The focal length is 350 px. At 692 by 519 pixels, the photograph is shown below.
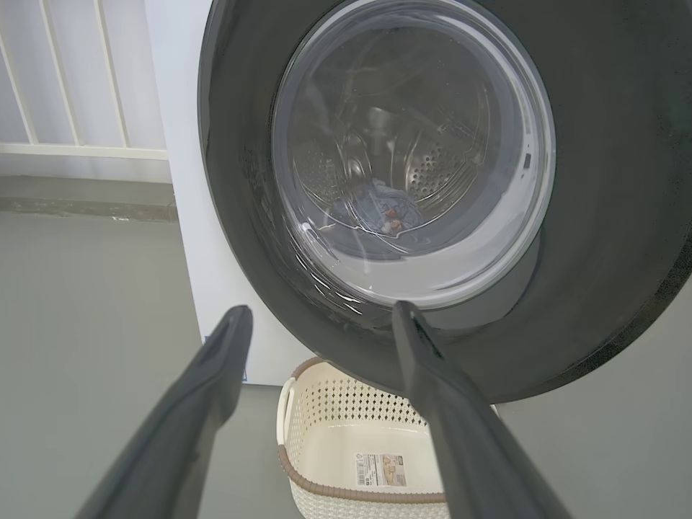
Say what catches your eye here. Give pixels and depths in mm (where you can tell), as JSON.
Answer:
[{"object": "clothes", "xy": [377, 210], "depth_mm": 482}, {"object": "washing machine door", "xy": [629, 180]}, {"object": "basket", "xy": [334, 404], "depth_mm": 585}]

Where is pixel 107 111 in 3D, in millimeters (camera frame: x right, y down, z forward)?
(-770, -479, 1071)

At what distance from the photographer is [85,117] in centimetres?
108.7

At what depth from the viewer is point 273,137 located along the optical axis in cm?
41.1

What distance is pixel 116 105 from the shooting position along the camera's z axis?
41.02 inches

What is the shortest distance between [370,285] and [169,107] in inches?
13.12

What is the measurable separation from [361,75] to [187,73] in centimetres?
19.4

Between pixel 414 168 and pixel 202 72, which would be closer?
pixel 202 72

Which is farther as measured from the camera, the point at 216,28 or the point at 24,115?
the point at 24,115

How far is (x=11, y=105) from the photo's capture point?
1061 mm

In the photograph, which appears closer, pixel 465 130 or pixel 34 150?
pixel 465 130

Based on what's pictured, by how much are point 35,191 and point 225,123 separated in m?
1.249

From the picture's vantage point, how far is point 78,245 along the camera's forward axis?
101.5 centimetres

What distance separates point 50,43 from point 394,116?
3.867 ft

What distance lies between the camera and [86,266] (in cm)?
91.9

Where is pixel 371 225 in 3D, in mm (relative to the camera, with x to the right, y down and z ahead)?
(35, -46, 491)

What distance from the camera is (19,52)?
0.980 m

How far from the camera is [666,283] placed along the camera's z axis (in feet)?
0.768
